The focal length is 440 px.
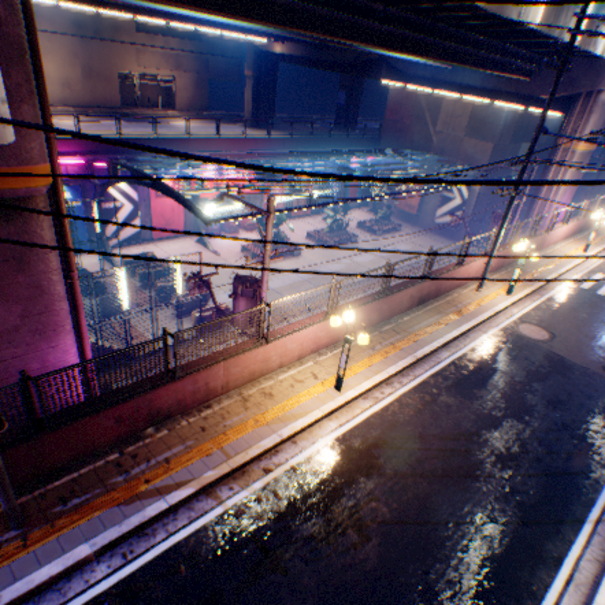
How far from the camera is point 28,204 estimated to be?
25.3ft

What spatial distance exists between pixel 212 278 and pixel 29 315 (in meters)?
21.6

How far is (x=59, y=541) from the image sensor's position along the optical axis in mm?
7005

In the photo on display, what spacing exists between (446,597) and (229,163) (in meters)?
7.72

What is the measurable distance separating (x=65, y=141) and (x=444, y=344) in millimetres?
25250

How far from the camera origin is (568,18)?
786 inches

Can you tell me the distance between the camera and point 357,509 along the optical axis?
8.39 m

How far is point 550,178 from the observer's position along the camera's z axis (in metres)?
28.1

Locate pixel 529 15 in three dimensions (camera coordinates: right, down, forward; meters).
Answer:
(8.66, -10.80, 17.60)

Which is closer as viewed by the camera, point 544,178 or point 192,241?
point 544,178

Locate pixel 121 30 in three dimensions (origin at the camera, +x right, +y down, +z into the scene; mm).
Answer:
(-17589, -26117, 46195)

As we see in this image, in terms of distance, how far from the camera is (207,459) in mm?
8859

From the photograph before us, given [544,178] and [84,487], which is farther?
[544,178]

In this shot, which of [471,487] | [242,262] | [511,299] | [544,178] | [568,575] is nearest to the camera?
[568,575]

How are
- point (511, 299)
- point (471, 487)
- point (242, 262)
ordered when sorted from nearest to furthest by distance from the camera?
point (471, 487) < point (511, 299) < point (242, 262)

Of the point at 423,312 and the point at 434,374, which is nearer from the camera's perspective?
the point at 434,374

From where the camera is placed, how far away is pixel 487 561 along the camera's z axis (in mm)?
7677

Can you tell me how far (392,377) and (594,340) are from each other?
9.29m

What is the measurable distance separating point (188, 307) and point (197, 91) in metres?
38.3

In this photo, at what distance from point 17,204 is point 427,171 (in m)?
34.0

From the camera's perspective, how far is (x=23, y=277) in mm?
8095

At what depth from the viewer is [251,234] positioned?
38167mm

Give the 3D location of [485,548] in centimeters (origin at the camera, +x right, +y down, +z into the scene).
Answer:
(354, 477, 792)
